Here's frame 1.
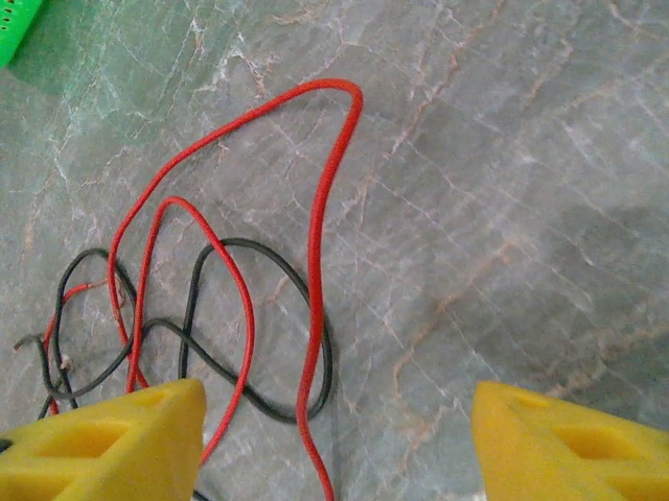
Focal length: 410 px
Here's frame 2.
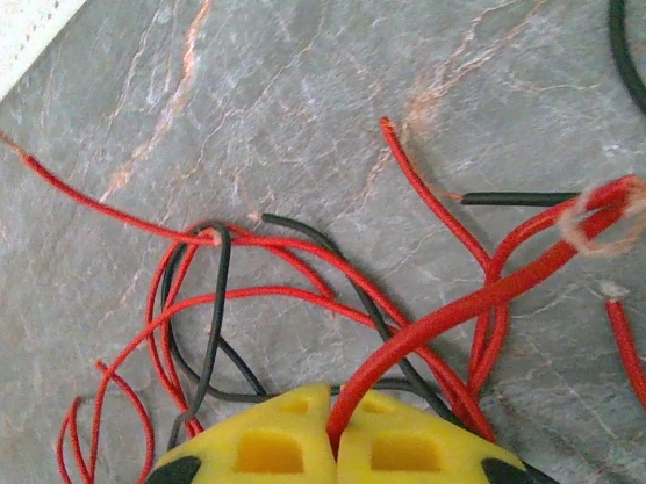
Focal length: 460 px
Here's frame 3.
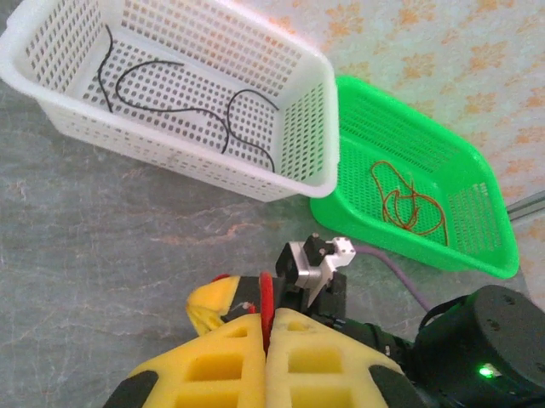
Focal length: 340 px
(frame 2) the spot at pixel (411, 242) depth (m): 0.136
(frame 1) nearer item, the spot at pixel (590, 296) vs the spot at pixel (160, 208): spot at pixel (590, 296)
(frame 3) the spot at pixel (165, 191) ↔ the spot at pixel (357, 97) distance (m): 0.344
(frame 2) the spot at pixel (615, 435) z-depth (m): 0.107
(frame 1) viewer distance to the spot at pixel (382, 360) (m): 0.139
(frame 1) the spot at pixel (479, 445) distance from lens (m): 0.089
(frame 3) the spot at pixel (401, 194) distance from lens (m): 0.612
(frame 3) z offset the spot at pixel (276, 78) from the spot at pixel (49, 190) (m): 0.184
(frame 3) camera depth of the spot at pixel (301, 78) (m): 0.519
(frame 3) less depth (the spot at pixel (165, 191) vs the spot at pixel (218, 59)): spot at pixel (165, 191)
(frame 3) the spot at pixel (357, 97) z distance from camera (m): 0.547
